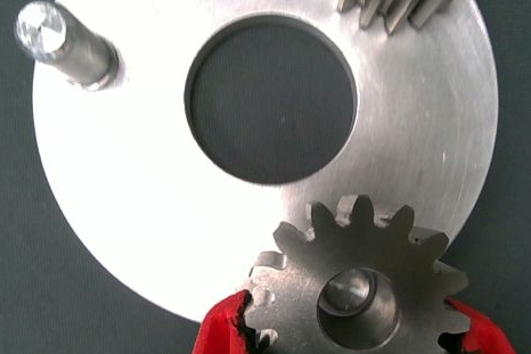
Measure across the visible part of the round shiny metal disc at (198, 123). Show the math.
Actual size ≈ 13.1 cm
Edges: (35, 123), (496, 123)
Apparent size = 496 − 35 = 461 px
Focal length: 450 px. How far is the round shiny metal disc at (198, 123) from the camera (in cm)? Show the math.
Distance from the camera = focal length × actual size / apparent size = 450 × 13.1 / 461 = 12.8 cm
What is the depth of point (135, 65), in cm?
12.2
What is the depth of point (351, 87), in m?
0.132
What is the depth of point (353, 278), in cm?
9.2
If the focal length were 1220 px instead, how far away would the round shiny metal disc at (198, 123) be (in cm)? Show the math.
Distance from the camera = focal length × actual size / apparent size = 1220 × 13.1 / 461 = 34.7 cm
